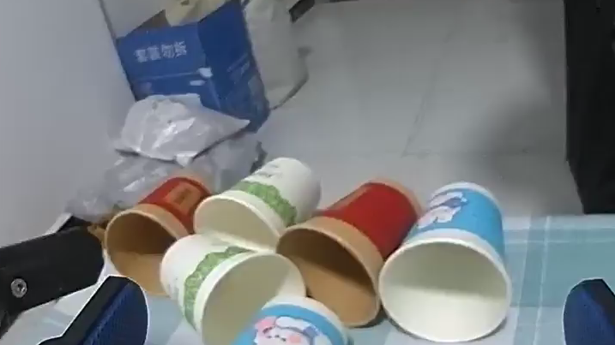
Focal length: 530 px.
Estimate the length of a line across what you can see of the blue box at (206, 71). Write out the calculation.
Actual size ≈ 34.8 cm
Opposite edges: (133, 92), (254, 58)
Size in the image = √((254 − 133)² + (92 − 58)²) = 126 px
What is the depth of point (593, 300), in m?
0.091
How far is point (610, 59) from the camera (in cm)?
38.4
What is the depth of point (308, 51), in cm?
201.6
